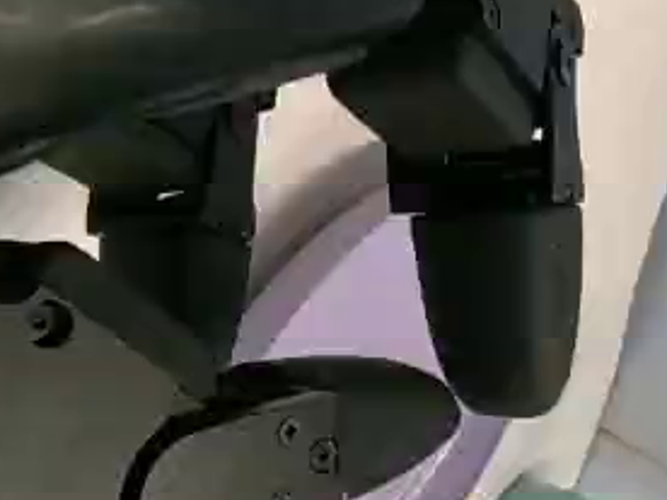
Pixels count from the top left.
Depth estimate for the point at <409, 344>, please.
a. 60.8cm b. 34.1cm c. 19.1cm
b

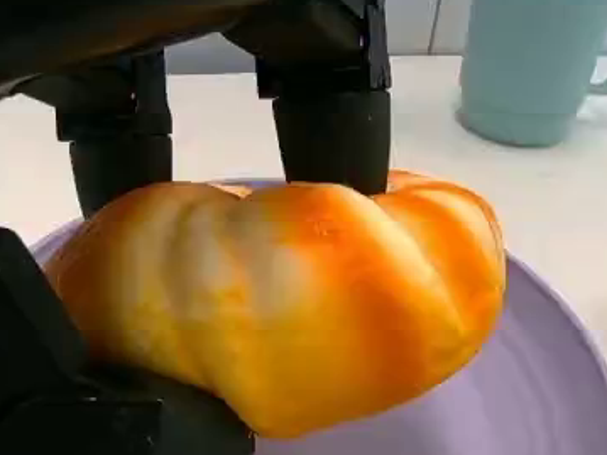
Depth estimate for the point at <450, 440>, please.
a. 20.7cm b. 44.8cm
a

